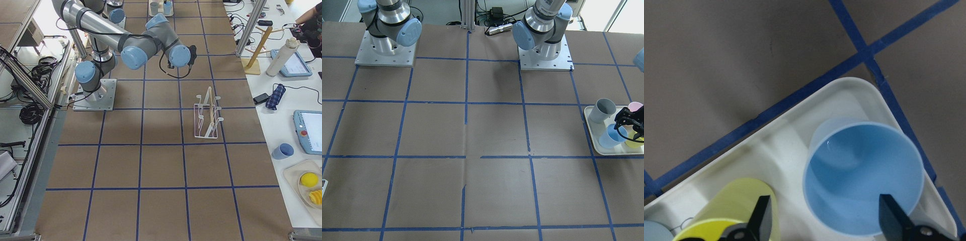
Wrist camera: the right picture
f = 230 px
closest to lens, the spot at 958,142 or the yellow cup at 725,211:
The yellow cup at 725,211.
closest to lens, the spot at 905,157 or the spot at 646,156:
The spot at 905,157.
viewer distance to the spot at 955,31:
21.5 cm.
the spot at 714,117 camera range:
21.7 cm.
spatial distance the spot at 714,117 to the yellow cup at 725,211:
9.5 cm.
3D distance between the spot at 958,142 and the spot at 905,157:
11.4 cm.
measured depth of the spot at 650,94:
21.0 cm.
